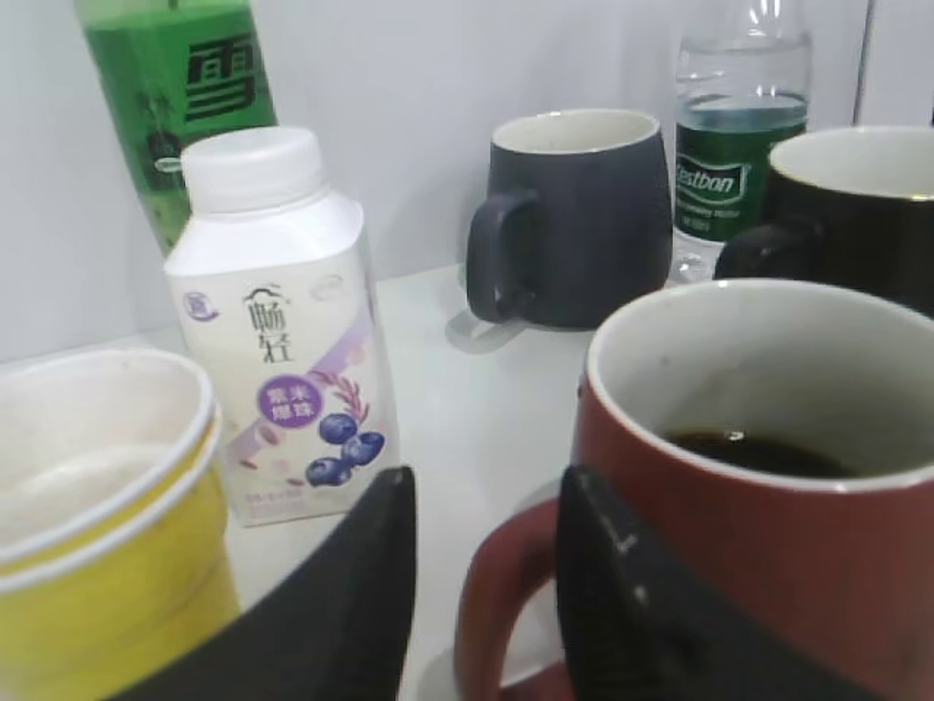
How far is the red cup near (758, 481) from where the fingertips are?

It measures 4 centimetres.

